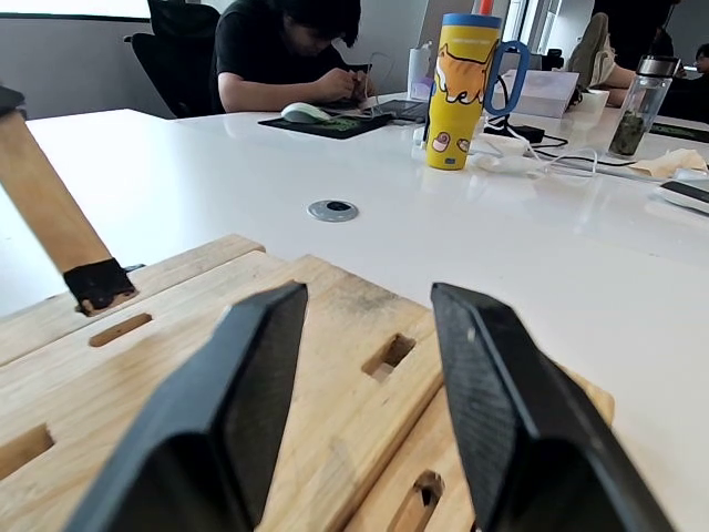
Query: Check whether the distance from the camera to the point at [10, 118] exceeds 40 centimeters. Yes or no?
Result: no
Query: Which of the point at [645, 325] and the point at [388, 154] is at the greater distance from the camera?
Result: the point at [388, 154]
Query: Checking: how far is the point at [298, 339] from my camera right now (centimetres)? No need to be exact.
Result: 10 centimeters
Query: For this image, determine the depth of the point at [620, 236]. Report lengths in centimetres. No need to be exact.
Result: 37 centimeters
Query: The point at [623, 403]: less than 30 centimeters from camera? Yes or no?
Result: yes
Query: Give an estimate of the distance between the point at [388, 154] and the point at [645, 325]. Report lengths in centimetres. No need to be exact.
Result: 49 centimeters
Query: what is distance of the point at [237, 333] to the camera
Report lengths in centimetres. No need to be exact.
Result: 7 centimeters
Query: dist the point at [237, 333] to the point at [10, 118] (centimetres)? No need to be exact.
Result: 21 centimeters
